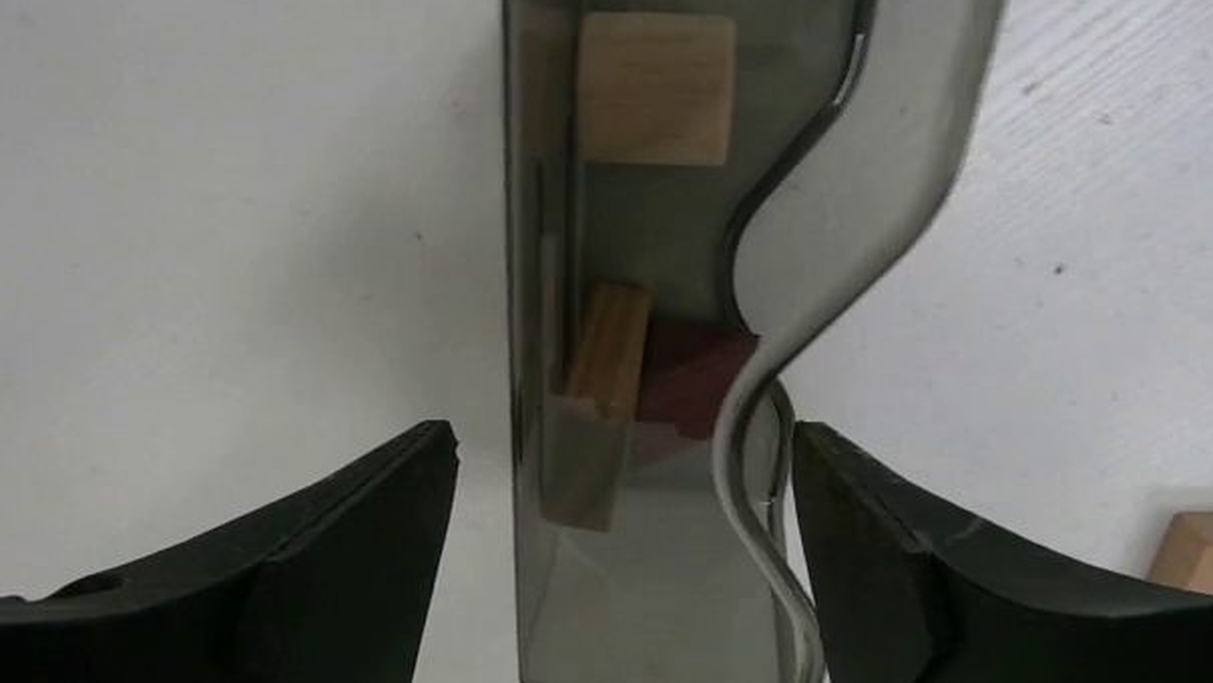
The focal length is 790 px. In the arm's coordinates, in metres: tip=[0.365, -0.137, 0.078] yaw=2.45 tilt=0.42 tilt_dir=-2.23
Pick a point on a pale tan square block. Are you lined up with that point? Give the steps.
Pale tan square block: at (657, 87)
Going straight down, the gripper lands at: (623, 364)
Offset right in the image ≈ 0.008 m
Offset up in the image ≈ 0.059 m
Image right, in the arm's axes = (cos(yaw), sin(yaw)) = (cos(2.45), sin(2.45)) = (-0.770, 0.638)
Image up, in the arm's axes = (-sin(yaw), cos(yaw)) = (-0.638, -0.770)
Move = offset right × image right + offset up × image up = 0.008 × (-0.770, 0.638) + 0.059 × (-0.638, -0.770) = (-0.044, -0.040) m
New position = tip + move = (0.365, -0.137) + (-0.044, -0.040) = (0.321, -0.177) m
Length of the move = √((-0.044)² + (-0.040)²) = 0.059 m
Lined up (within 0.02 m)? 0.059 ≥ 0.02, so no
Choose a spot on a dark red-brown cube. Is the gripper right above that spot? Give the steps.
Dark red-brown cube: at (697, 378)
Going straight down, the gripper lands at: (623, 364)
Offset right in the image ≈ 0.019 m
Offset up in the image ≈ -0.015 m
Image right, in the arm's axes = (cos(yaw), sin(yaw)) = (cos(2.45), sin(2.45)) = (-0.770, 0.638)
Image up, in the arm's axes = (-sin(yaw), cos(yaw)) = (-0.638, -0.770)
Move = offset right × image right + offset up × image up = 0.019 × (-0.770, 0.638) + (-0.015) × (-0.638, -0.770) = (-0.005, 0.024) m
New position = tip + move = (0.365, -0.137) + (-0.005, 0.024) = (0.360, -0.113) m
Length of the move = √((-0.005)² + 0.024²) = 0.025 m
Lined up (within 0.02 m)? 0.025 ≥ 0.02, so no
